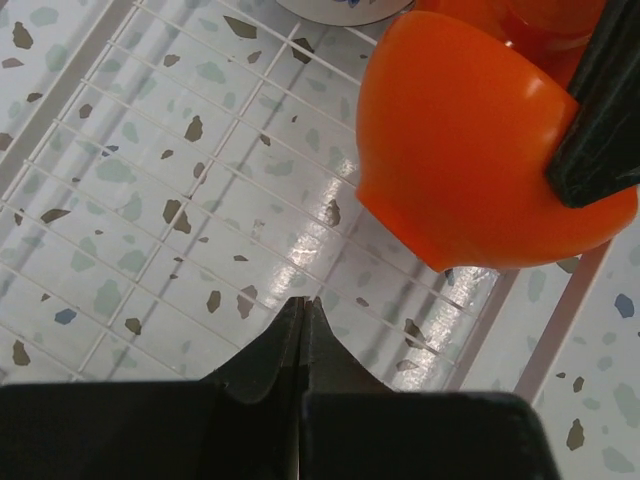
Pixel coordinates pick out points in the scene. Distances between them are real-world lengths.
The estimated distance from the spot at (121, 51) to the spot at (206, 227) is 136 mm.
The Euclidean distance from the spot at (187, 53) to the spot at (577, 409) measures 348 mm.
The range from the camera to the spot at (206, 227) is 252 mm.
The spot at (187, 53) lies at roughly 263 mm from the camera.
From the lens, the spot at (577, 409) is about 246 mm away.
